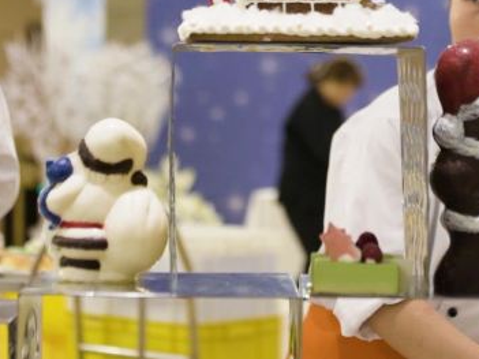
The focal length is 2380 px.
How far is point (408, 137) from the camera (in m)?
2.049
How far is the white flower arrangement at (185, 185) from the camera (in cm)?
543.1
